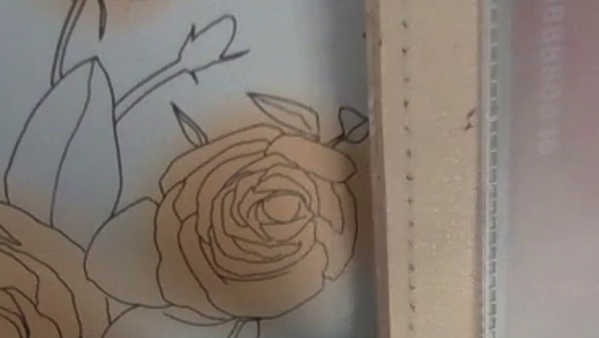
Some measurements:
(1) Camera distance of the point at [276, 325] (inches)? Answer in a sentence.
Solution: The picture puts the point at [276, 325] at a depth of 3.6 in.
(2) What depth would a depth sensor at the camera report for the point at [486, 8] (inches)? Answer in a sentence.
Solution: The picture puts the point at [486, 8] at a depth of 3.3 in.
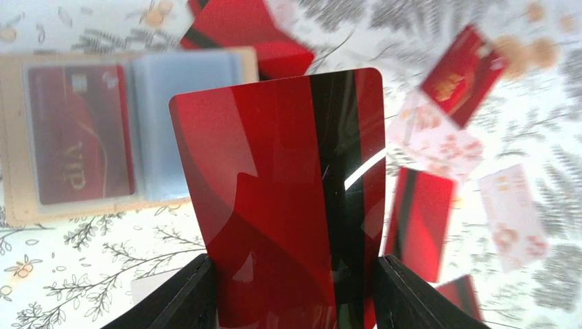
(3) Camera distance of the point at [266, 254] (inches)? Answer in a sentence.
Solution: The picture puts the point at [266, 254] at a depth of 3.2 in.
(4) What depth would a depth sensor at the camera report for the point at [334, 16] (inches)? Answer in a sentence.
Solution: The picture puts the point at [334, 16] at a depth of 9.3 in.
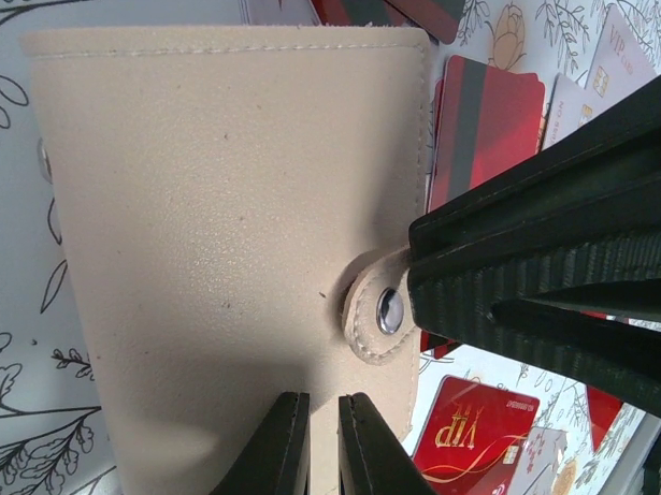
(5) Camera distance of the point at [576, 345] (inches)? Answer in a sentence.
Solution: The picture puts the point at [576, 345] at a depth of 3.4 in.
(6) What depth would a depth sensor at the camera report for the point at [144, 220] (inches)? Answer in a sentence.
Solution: The picture puts the point at [144, 220] at a depth of 2.5 in.
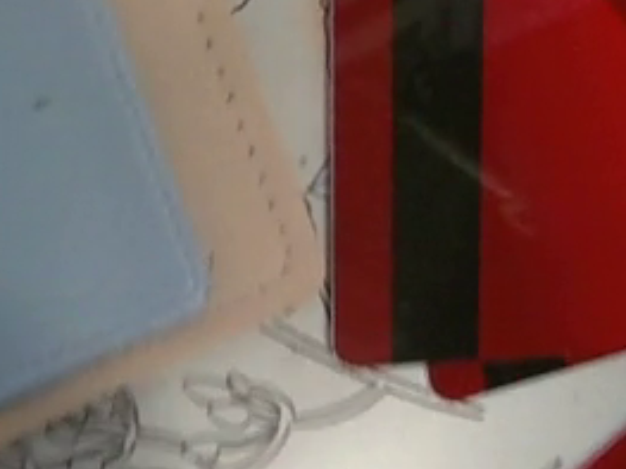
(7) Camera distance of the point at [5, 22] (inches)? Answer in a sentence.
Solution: The picture puts the point at [5, 22] at a depth of 3.8 in.
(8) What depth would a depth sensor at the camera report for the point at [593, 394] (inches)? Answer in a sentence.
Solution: The picture puts the point at [593, 394] at a depth of 5.1 in.
